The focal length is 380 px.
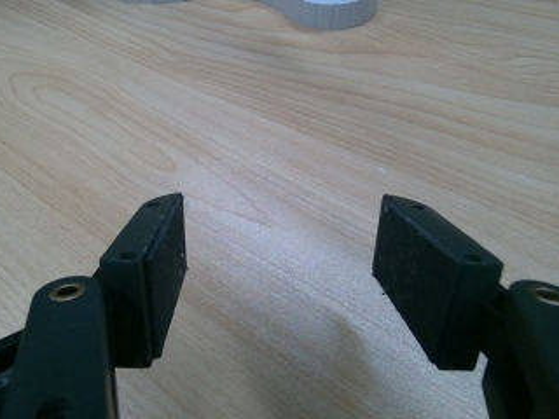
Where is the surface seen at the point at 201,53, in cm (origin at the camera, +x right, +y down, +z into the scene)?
(-4.4, -8.8, 21.0)

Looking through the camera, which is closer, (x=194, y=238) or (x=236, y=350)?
(x=236, y=350)

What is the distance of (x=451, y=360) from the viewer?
0.255 feet

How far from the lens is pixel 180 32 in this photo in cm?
22.3

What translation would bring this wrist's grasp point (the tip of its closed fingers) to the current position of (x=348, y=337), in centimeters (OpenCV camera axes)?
(2.1, 3.3, 0.7)

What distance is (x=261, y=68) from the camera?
20.1 centimetres

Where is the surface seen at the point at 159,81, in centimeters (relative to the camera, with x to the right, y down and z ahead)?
(-6.3, -6.8, 19.6)

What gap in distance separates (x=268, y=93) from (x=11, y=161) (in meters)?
0.124

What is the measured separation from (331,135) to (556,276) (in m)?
0.097

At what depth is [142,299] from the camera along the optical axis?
2.66 inches

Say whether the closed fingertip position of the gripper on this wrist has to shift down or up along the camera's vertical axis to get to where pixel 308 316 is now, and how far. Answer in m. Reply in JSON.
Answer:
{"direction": "down", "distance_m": 0.028}

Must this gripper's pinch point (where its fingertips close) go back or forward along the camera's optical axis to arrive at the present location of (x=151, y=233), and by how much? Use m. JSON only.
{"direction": "back", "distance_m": 0.037}

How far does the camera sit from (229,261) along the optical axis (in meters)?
0.135

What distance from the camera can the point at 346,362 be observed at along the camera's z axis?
116mm

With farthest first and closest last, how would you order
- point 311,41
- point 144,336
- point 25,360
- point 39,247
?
point 311,41 > point 39,247 > point 144,336 > point 25,360

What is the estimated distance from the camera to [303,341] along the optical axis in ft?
0.390

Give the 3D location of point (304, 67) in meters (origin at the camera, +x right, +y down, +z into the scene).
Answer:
(0.013, -0.075, 0.202)

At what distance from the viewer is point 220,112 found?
18.1 cm

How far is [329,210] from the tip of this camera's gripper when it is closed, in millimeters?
41

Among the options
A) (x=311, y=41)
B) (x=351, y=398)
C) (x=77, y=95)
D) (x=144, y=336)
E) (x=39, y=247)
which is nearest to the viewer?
(x=144, y=336)

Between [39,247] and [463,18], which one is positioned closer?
[39,247]

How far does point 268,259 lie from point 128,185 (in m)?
0.068

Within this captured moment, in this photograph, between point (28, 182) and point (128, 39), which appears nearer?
point (28, 182)

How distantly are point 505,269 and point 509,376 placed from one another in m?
0.080

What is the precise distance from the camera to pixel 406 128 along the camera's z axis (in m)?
0.175

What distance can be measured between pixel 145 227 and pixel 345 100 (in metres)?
0.136

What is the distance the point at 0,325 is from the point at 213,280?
0.072m
